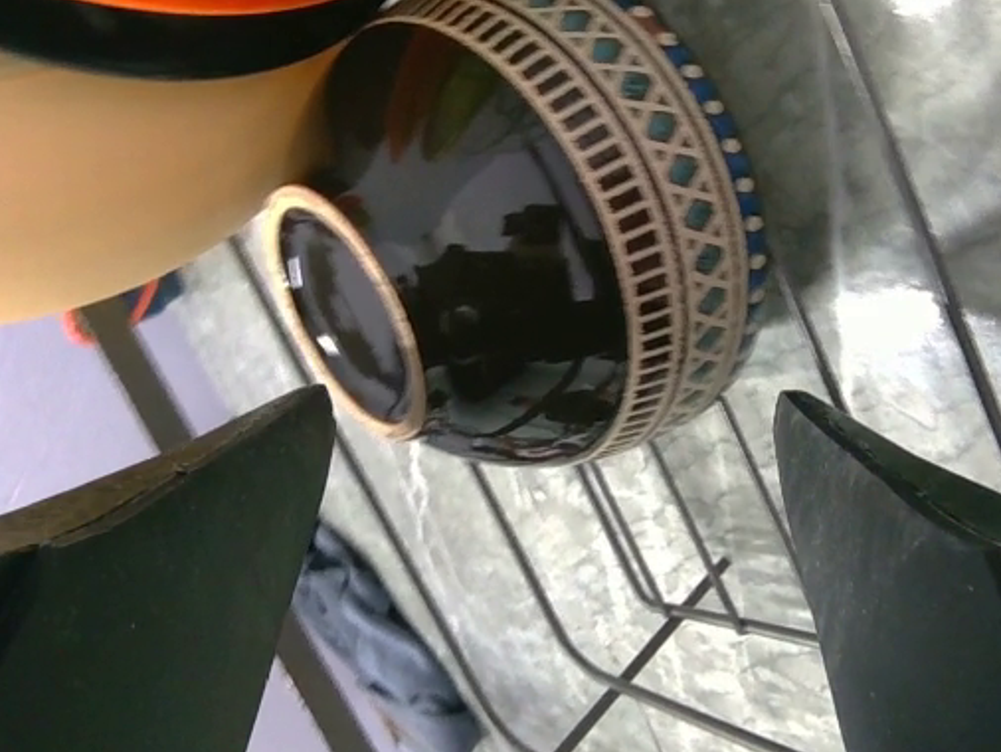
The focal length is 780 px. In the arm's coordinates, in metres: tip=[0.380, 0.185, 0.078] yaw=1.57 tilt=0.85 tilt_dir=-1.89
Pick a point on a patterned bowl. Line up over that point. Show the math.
Patterned bowl: at (519, 272)
Spot straight below the gripper: (549, 408)
Error right in the picture ≈ -0.001 m
Error up in the picture ≈ 0.034 m
Picture right, in the arm's axes = (cos(yaw), sin(yaw)) = (cos(1.57), sin(1.57)) = (0.001, 1.000)
Picture up, in the arm's axes = (-sin(yaw), cos(yaw)) = (-1.000, 0.001)
Move = error right · picture right + error up · picture up = -0.001 · (0.001, 1.000) + 0.034 · (-1.000, 0.001) = (-0.034, -0.001) m
Target = tip + move = (0.380, 0.185) + (-0.034, -0.001) = (0.346, 0.184) m
Distance to move = √((-0.034)² + (-0.001)²) = 0.034 m
Lined up before moving (within 0.02 m)? 0.034 ≥ 0.02, so no
